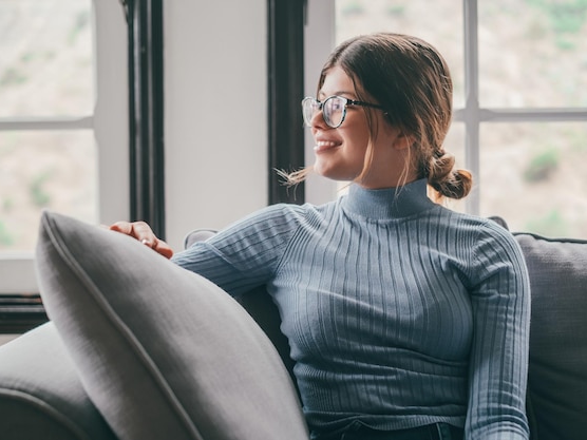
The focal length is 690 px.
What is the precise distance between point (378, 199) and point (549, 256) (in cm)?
38

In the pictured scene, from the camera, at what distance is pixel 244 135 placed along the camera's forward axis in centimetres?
194

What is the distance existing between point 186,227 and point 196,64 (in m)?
0.46

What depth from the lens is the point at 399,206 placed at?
4.39 feet

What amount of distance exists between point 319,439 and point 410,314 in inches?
10.4

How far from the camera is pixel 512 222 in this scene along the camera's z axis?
7.08 feet

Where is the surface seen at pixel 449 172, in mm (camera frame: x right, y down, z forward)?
(324, -99, 1431)

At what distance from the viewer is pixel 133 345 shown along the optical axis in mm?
767

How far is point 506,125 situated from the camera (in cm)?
207

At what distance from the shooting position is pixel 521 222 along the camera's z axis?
2.16 m

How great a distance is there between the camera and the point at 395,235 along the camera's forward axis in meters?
1.31

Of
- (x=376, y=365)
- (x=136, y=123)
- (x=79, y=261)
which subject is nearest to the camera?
(x=79, y=261)

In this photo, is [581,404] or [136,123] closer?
[581,404]

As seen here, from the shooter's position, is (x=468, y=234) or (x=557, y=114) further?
(x=557, y=114)

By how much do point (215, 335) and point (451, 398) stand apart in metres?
0.50

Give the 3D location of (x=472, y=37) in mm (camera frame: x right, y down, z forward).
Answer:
(527, -538, 2026)

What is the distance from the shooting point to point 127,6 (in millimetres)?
1907

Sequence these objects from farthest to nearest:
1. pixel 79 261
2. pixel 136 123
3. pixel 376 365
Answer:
pixel 136 123, pixel 376 365, pixel 79 261

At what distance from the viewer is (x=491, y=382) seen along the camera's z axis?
1155mm

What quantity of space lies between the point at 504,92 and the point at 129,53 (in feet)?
3.63

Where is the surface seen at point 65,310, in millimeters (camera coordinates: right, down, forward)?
(-254, 101, 768)

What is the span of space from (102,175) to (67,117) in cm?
21

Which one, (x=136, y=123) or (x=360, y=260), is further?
(x=136, y=123)
